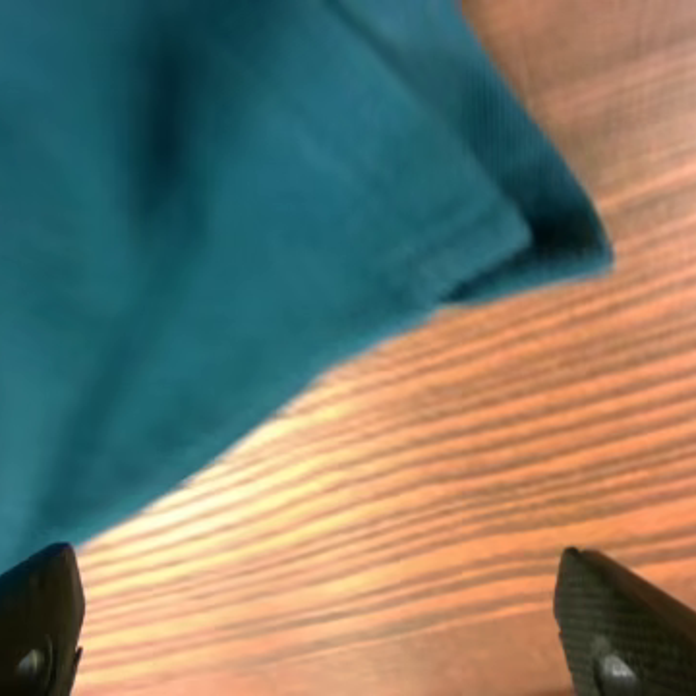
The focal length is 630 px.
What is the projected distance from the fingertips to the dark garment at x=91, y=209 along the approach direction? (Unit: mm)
75
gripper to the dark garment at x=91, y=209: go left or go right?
left
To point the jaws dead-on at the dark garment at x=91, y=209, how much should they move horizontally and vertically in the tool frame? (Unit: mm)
left by 57, then up by 39
